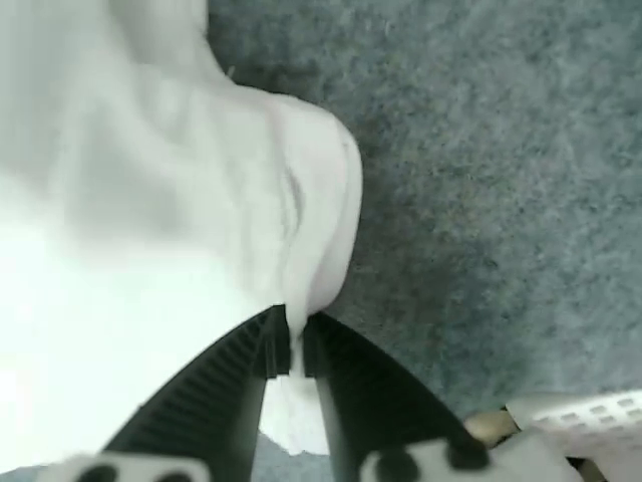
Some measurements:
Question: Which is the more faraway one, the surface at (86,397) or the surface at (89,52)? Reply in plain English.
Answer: Farther: the surface at (86,397)

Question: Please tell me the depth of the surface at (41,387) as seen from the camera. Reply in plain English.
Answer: Close to 18.5 cm.

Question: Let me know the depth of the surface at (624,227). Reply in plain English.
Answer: Somewhere near 14.9 cm.

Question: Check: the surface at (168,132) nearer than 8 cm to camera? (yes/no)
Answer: No

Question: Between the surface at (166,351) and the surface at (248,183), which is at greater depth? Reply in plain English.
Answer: The surface at (166,351) sits farther back.

